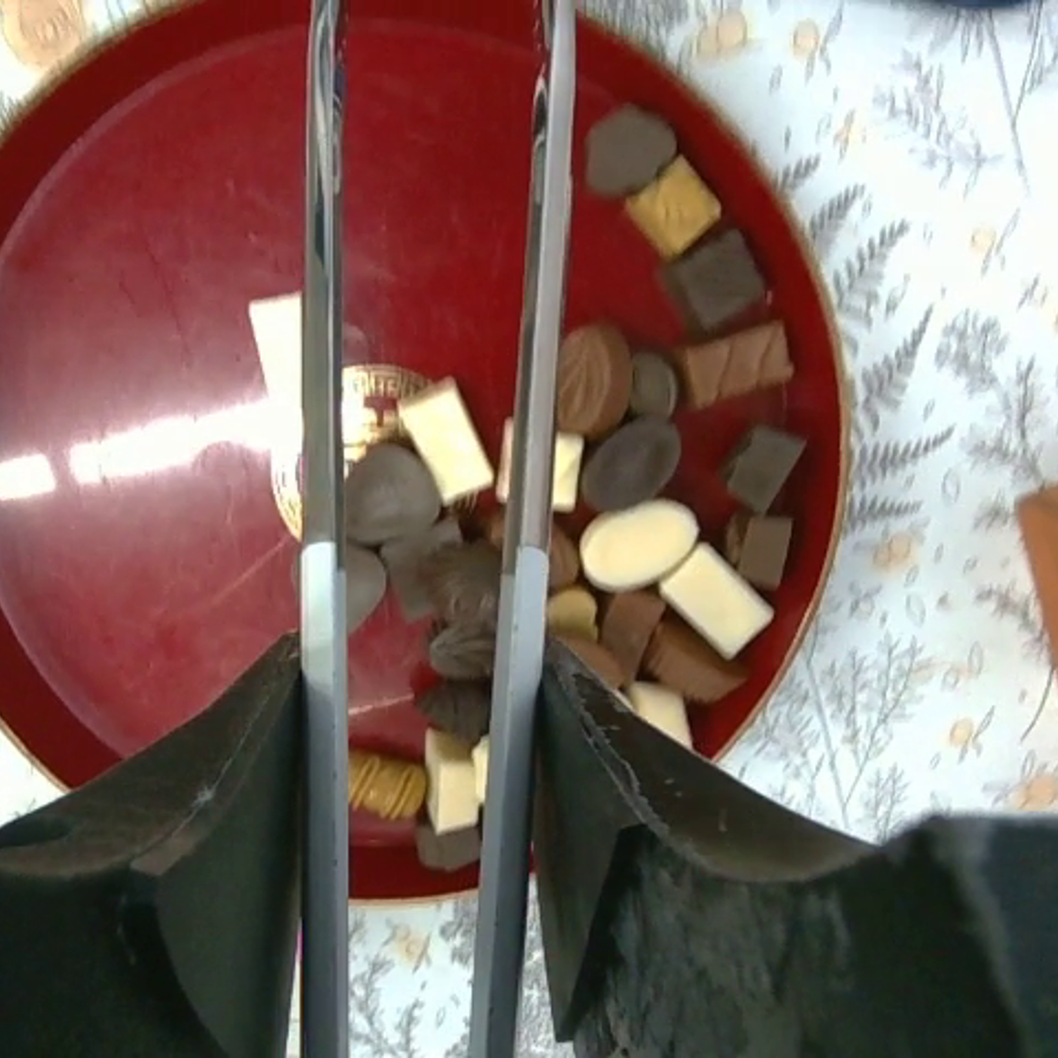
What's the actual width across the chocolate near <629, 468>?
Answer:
25mm
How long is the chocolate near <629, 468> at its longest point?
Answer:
36mm
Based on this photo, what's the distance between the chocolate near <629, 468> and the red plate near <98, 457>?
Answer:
177mm
